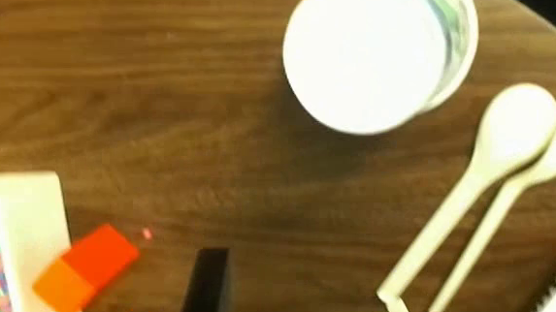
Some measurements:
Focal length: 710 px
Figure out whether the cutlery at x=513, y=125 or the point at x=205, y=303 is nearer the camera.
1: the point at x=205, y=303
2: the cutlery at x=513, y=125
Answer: 1
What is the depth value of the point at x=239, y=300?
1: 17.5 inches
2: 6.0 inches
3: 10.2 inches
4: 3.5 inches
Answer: 1
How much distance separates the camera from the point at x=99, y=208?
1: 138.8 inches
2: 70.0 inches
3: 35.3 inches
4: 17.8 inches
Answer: 4
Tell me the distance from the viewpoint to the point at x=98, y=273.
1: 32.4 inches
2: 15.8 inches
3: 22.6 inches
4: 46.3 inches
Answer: 2
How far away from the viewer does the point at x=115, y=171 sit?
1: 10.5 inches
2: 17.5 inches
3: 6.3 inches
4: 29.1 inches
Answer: 2
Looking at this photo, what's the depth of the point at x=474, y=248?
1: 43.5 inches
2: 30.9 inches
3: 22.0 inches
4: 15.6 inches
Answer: 4
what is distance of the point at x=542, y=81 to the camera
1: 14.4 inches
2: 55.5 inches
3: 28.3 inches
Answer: 1
